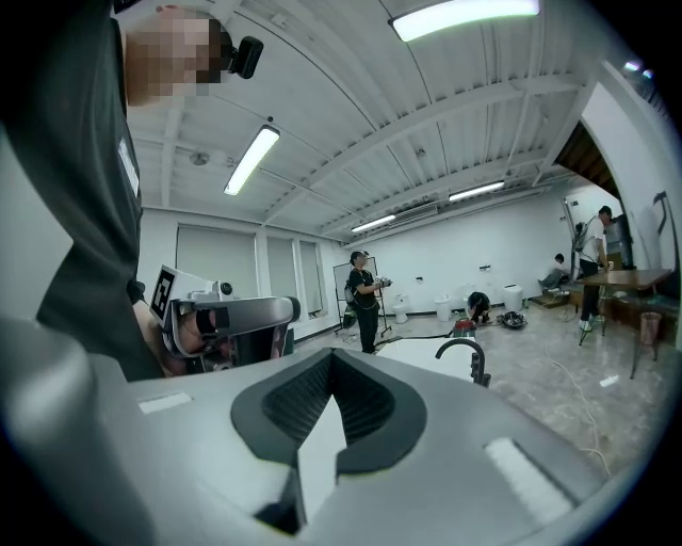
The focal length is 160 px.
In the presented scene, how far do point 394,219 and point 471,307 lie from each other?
2.895 m

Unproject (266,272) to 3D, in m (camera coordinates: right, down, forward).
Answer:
(-1.616, 0.081, 3.479)

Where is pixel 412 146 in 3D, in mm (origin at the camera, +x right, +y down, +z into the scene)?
(1102, -1801, 1907)

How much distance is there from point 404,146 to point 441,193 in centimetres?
204.7

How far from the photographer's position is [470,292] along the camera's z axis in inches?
139.26

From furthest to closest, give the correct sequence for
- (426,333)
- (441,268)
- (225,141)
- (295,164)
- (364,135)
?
(441,268)
(426,333)
(295,164)
(364,135)
(225,141)

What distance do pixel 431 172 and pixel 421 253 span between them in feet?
7.890

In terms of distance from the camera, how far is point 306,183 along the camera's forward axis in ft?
8.093

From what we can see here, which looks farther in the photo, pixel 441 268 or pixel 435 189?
pixel 441 268

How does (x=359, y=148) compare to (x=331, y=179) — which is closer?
(x=359, y=148)

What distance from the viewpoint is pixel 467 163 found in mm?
2188

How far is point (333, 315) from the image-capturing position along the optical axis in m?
4.785

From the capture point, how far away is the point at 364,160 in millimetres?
2187

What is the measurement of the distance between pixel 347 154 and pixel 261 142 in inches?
45.70

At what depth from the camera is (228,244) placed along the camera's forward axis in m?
2.999

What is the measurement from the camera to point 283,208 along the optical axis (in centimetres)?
288.1

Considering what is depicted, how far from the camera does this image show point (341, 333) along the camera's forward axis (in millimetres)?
3990

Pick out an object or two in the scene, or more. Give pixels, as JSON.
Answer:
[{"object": "faucet", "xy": [480, 364]}]
